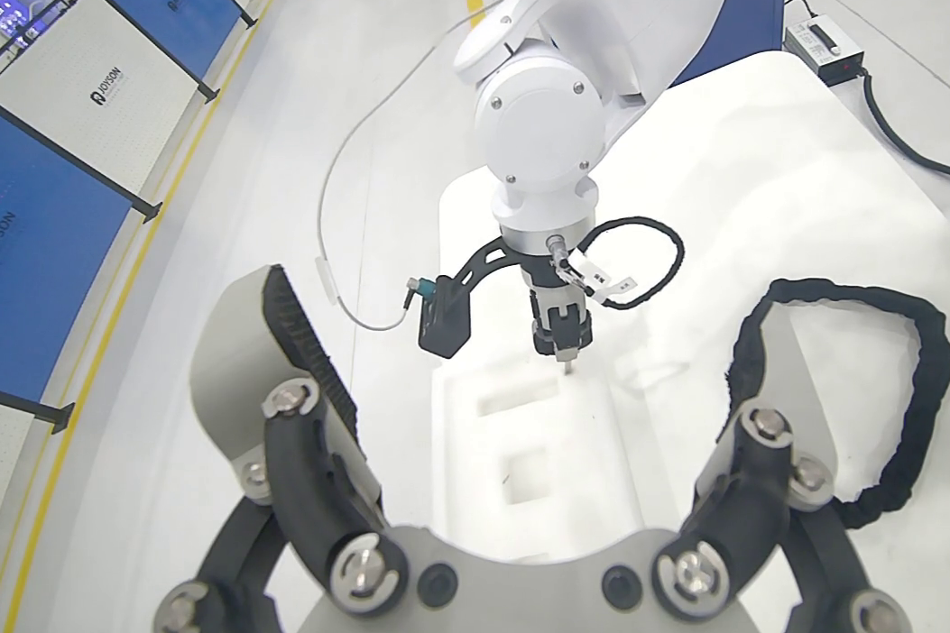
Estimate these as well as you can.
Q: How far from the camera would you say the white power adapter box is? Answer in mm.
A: 1320 mm.
